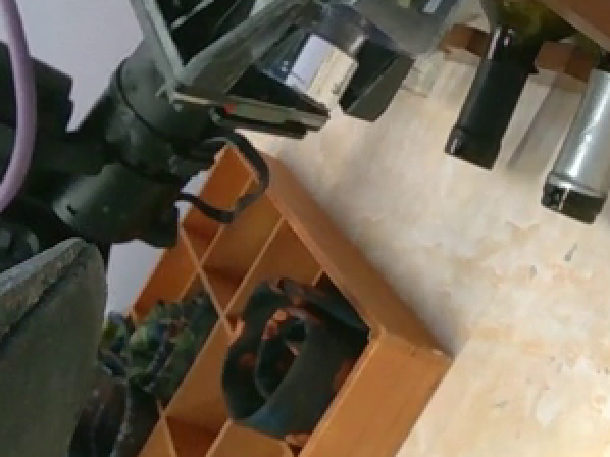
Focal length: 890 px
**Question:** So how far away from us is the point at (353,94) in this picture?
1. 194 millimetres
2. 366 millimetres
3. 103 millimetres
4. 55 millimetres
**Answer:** 2

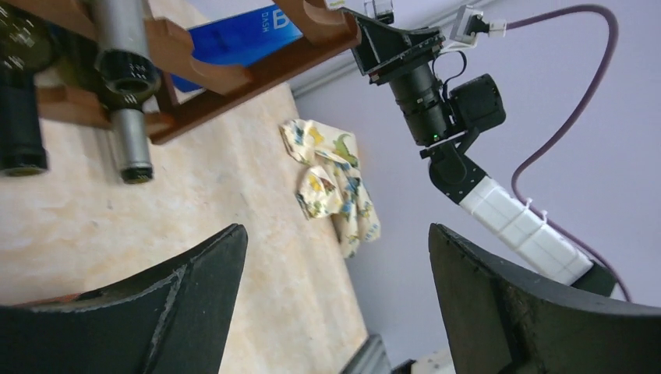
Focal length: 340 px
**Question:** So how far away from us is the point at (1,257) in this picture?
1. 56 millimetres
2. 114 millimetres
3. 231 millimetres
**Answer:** 3

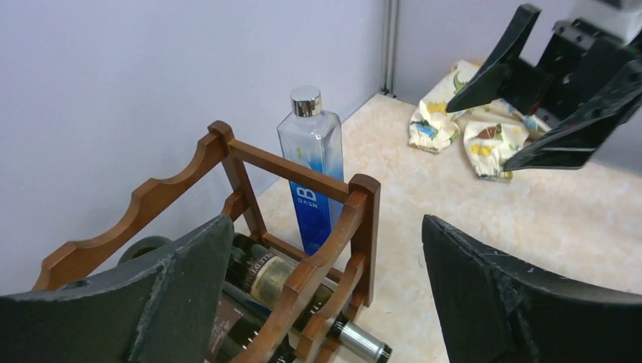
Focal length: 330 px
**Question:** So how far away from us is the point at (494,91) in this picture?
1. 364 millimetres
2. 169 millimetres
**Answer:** 1

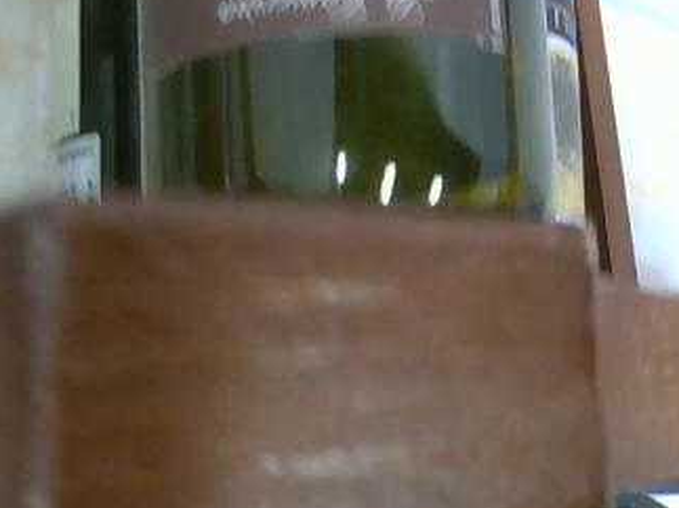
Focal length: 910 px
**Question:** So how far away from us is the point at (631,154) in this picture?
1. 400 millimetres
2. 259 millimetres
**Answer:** 1

